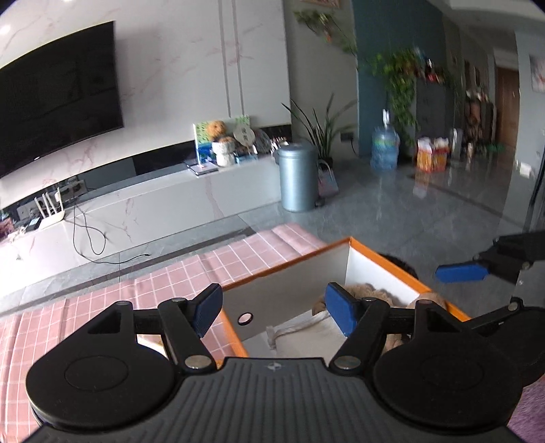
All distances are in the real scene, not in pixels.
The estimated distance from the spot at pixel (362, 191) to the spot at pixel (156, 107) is 1.53 meters.
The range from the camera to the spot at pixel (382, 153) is 2.15 meters.
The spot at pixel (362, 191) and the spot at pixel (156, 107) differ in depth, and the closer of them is the spot at pixel (156, 107).
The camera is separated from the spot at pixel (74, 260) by 1.14 meters.
